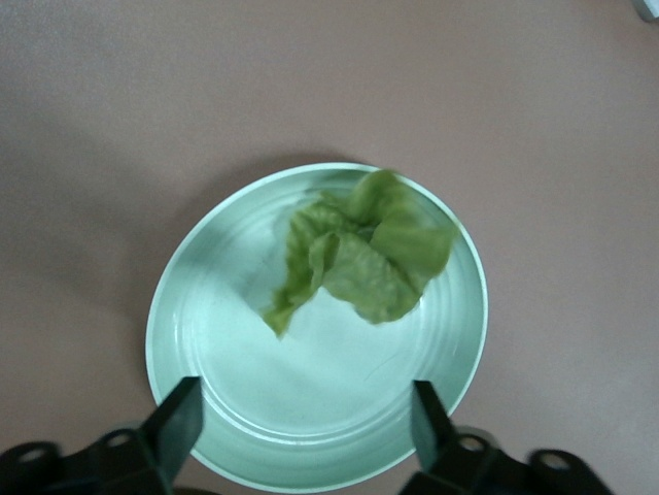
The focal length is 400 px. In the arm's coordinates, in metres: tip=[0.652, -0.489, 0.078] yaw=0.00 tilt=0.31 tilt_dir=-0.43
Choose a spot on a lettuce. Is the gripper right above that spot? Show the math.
Lettuce: pixel (360, 258)
Going straight down, the gripper lands at: (279, 332)
Gap right in the image ~ 0.044 m
Gap up in the image ~ 0.045 m
Image right, in the arm's axes = (cos(yaw), sin(yaw)) = (cos(0.00), sin(0.00)) = (1.000, 0.000)
Image up, in the arm's axes = (-sin(yaw), cos(yaw)) = (0.000, 1.000)
Move = gap right * image right + gap up * image up = 0.044 * (1.000, 0.000) + 0.045 * (0.000, 1.000) = (0.044, 0.045) m
Target = tip + move = (0.652, -0.489) + (0.044, 0.045) = (0.696, -0.444) m
Length of the move = sqrt(0.044**2 + 0.045**2) = 0.063 m
Lined up (within 0.02 m)? 0.063 >= 0.02, so no
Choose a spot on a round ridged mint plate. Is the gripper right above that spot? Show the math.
Round ridged mint plate: pixel (206, 309)
Going straight down, the gripper lands at: (279, 332)
Gap right in the image ~ -0.040 m
Gap up in the image ~ 0.020 m
Image right, in the arm's axes = (cos(yaw), sin(yaw)) = (cos(0.00), sin(0.00)) = (1.000, 0.000)
Image up, in the arm's axes = (-sin(yaw), cos(yaw)) = (0.000, 1.000)
Move = gap right * image right + gap up * image up = -0.040 * (1.000, 0.000) + 0.020 * (0.000, 1.000) = (-0.040, 0.020) m
Target = tip + move = (0.652, -0.489) + (-0.040, 0.020) = (0.612, -0.469) m
Length of the move = sqrt((-0.040)**2 + 0.020**2) = 0.045 m
Lined up (within 0.02 m)? 0.045 >= 0.02, so no
